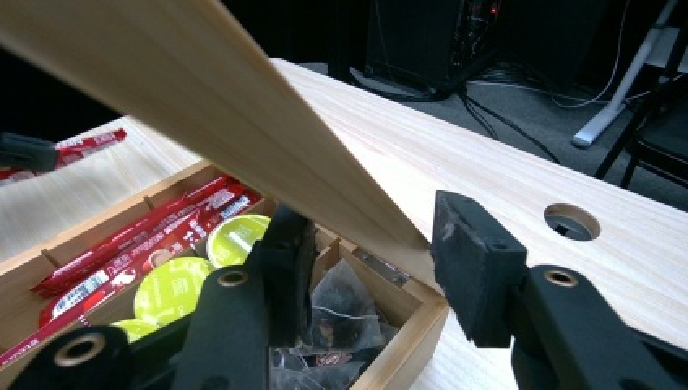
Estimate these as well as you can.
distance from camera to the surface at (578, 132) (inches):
60
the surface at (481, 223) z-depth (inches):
3
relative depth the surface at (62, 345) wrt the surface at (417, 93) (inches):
-70
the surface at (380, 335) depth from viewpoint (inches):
8
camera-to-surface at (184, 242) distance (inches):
9
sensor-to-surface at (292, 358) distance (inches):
8
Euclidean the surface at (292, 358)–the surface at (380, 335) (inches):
2
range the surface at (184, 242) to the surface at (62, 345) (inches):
8
